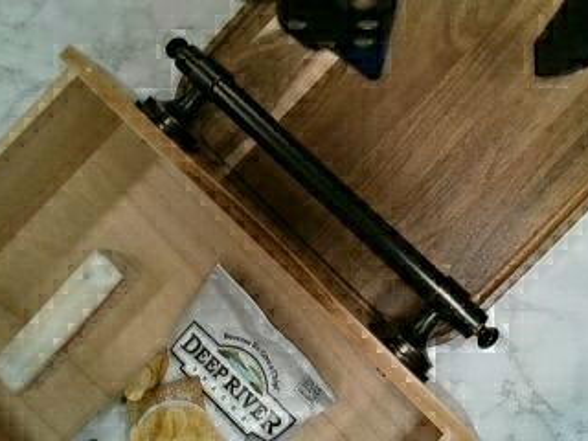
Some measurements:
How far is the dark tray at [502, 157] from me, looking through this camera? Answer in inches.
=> ~17.3in.
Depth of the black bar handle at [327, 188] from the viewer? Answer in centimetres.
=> ~38.0cm.
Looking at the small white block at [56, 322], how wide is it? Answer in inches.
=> ~1.2in.
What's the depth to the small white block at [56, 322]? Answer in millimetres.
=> ~404mm.
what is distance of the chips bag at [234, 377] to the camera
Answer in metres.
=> ~0.396m.
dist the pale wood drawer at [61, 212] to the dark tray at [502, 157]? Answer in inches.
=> ~13.8in.
